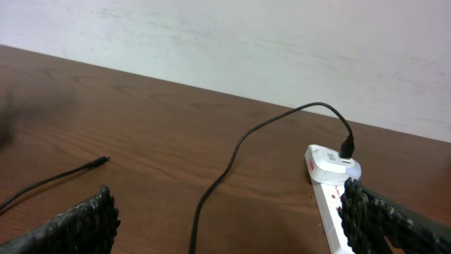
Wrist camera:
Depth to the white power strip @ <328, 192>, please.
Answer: 32.1 centimetres.
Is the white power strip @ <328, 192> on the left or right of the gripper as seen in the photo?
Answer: Right.
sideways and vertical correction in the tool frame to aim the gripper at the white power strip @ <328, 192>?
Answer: 14.6 centimetres to the right / 14.8 centimetres down.
